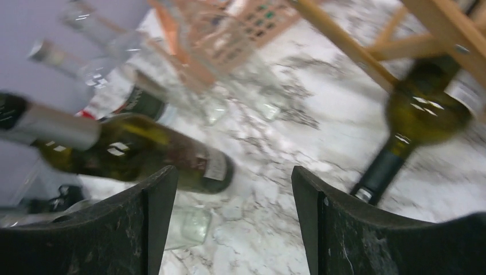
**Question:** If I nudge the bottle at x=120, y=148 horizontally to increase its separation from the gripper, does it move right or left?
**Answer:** left

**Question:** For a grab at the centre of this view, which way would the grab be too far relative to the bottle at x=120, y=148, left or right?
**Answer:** right

